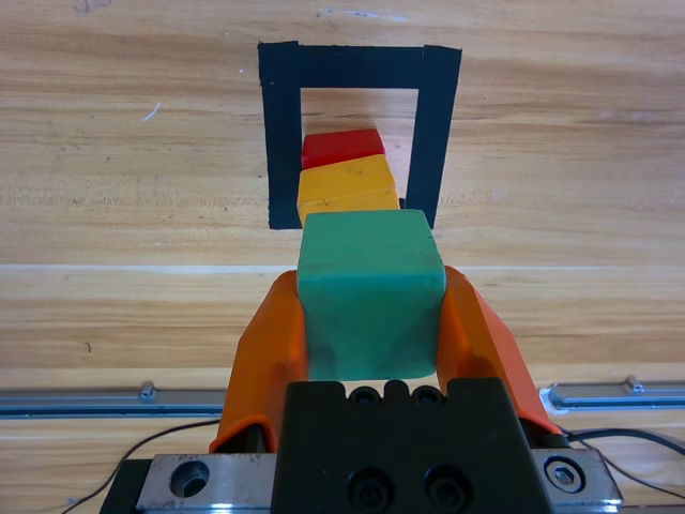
Camera distance of the green cube seen at (369, 289)? I need it in inches. Round it.
Answer:
5
How far is the green cube seen at (369, 289) from the point at (508, 289)? I need it in inches. Round it.
Answer:
8
what depth is the point at (234, 176) at
I need it in inches. Round it.
Answer:
10
distance camera the point at (364, 127)
I need it in inches. Round it.
Answer:
9
How far back from the lens is the point at (485, 171)? I need it in inches. Round it.
Answer:
10
How far is the point at (508, 289) from where the picture was taken? I need it in inches. Round it.
Answer:
12
what depth is the point at (456, 17) at
I need it in inches. Round it.
Answer:
8
